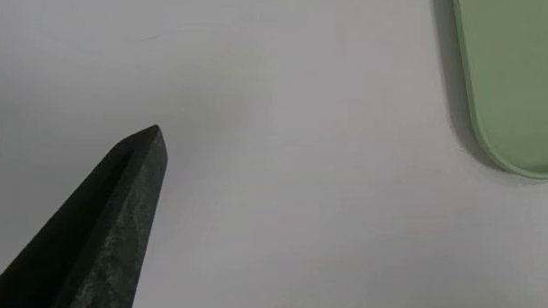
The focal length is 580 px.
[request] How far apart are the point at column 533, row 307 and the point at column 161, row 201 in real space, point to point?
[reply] About 18.7cm, straight-line.
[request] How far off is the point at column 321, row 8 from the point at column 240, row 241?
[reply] About 11.7cm, straight-line.
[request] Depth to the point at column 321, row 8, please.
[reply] I'd estimate 28.0cm.
